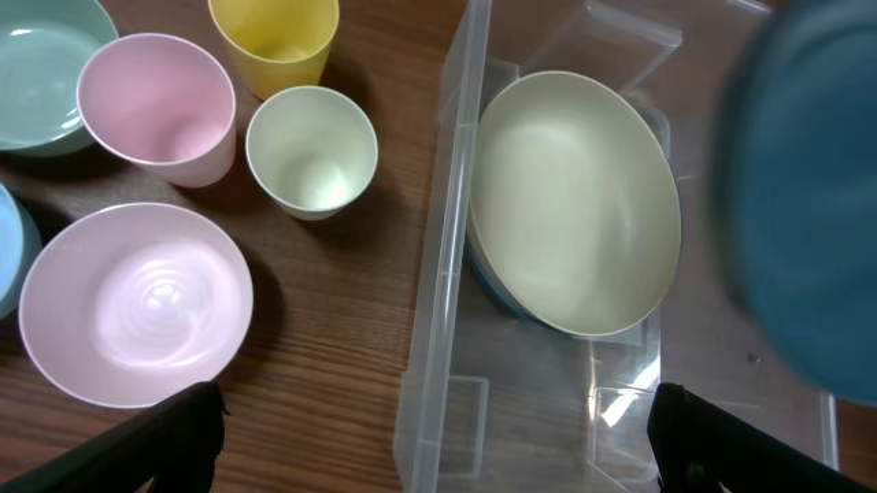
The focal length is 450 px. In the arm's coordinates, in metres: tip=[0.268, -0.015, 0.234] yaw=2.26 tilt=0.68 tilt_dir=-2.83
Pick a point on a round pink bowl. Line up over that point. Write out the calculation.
Round pink bowl: at (134, 308)
Spot straight below the gripper: (343, 345)
Gap right in the image ≈ -0.138 m
Gap up in the image ≈ 0.024 m
Image right, in the arm's axes = (cos(yaw), sin(yaw)) = (cos(2.26), sin(2.26)) = (-0.636, 0.772)
Image up, in the arm's axes = (-sin(yaw), cos(yaw)) = (-0.772, -0.636)
Move = gap right × image right + gap up × image up = -0.138 × (-0.636, 0.772) + 0.024 × (-0.772, -0.636) = (0.069, -0.122) m
Goal = tip + move = (0.268, -0.015) + (0.069, -0.122) = (0.337, -0.137) m
Length of the move = √(0.069² + (-0.122)²) = 0.140 m
Lined up already (within 0.02 m)? 0.140 ≥ 0.02, so no
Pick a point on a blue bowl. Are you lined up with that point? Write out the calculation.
Blue bowl: at (19, 233)
Spot straight below the gripper: (343, 345)
Gap right in the image ≈ -0.184 m
Gap up in the image ≈ 0.065 m
Image right, in the arm's axes = (cos(yaw), sin(yaw)) = (cos(2.26), sin(2.26)) = (-0.636, 0.772)
Image up, in the arm's axes = (-sin(yaw), cos(yaw)) = (-0.772, -0.636)
Move = gap right × image right + gap up × image up = -0.184 × (-0.636, 0.772) + 0.065 × (-0.772, -0.636) = (0.067, -0.183) m
Goal = tip + move = (0.268, -0.015) + (0.067, -0.183) = (0.335, -0.198) m
Length of the move = √(0.067² + (-0.183)²) = 0.195 m
Lined up (within 0.02 m)? 0.195 ≥ 0.02, so no
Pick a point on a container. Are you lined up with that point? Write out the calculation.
Container: at (525, 399)
Spot straight below the gripper: (343, 345)
Gap right in the image ≈ 0.149 m
Gap up in the image ≈ -0.044 m
Image right, in the arm's axes = (cos(yaw), sin(yaw)) = (cos(2.26), sin(2.26)) = (-0.636, 0.772)
Image up, in the arm's axes = (-sin(yaw), cos(yaw)) = (-0.772, -0.636)
Move = gap right × image right + gap up × image up = 0.149 × (-0.636, 0.772) + (-0.044) × (-0.772, -0.636) = (-0.061, 0.143) m
Goal = tip + move = (0.268, -0.015) + (-0.061, 0.143) = (0.207, 0.128) m
Length of the move = √((-0.061)² + 0.143²) = 0.155 m
Lined up (within 0.02 m)? 0.155 ≥ 0.02, so no
